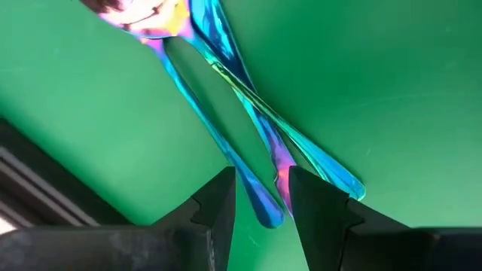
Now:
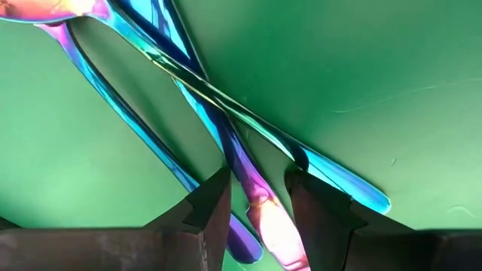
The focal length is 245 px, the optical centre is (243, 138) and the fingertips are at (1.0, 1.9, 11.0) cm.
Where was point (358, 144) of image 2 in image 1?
[342, 137]
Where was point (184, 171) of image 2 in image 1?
[233, 152]
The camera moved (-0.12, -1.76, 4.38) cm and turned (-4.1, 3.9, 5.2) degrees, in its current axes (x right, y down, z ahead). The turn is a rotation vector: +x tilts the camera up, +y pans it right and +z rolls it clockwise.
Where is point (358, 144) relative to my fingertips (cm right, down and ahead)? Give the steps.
Match in image 1: (342, 137)
Lens distortion: small
With the camera's turn undone = (342, 137) rotated by (4.1, -3.9, -5.2) degrees = (322, 112)
Disparity in x = 322 - 358 = -36 px
Pixels from centre = 322 - 243 = 79 px
Depth = (focal length · move right - pixels from centre · move ahead) / disparity = (245 · (-0.12) - 79 · 4.38) / (-36) = (-29.4 - 346.02) / (-36) = -375.42 / (-36) = 10.4 cm
Right of the camera = (x - centre x) · depth / focal length = (358 - 243) · 10.4 / 245 = 4.9 cm
Down from the camera = (y - centre y) · depth / focal length = (144 - 138) · 10.4 / 245 = 0.3 cm
From the fingertips = (right, down, depth) - fingertips = (4.9, 0.3, 10.4) - (1.0, 1.9, 11.0) = (3.9, -1.6, -0.6) cm
Between the fingers? maybe
